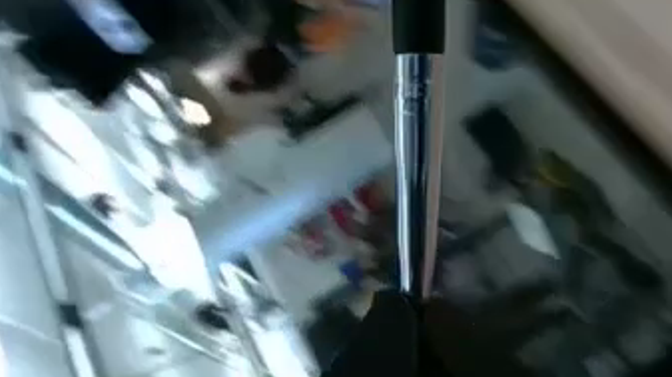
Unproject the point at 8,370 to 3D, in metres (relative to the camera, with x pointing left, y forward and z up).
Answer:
(1.487, 2.938, -0.828)

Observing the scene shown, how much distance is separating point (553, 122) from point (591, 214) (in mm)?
489

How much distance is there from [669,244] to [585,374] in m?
0.70

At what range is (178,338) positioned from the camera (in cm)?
408.5

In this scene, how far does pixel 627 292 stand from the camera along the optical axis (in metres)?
2.86

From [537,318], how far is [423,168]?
3.35 meters

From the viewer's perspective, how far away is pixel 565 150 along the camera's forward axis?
9.331 feet

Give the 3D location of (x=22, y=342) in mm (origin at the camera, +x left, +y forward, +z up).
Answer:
(1498, 3098, -738)

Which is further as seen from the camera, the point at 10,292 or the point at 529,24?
the point at 10,292

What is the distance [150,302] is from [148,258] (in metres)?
0.34

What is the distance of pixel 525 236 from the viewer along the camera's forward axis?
3480mm

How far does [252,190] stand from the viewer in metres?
4.96

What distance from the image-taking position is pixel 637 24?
0.40 m

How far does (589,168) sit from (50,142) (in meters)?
3.22

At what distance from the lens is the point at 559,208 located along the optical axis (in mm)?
3266

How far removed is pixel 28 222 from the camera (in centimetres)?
361.4

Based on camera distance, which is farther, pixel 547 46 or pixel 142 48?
pixel 547 46

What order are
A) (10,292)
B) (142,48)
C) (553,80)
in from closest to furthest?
(142,48)
(553,80)
(10,292)

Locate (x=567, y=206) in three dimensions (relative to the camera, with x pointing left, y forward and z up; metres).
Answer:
(-1.149, 3.170, -0.091)

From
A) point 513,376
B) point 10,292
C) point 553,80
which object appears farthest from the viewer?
point 10,292

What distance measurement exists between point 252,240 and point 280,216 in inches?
10.95

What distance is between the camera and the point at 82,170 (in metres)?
4.23

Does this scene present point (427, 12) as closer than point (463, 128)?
Yes
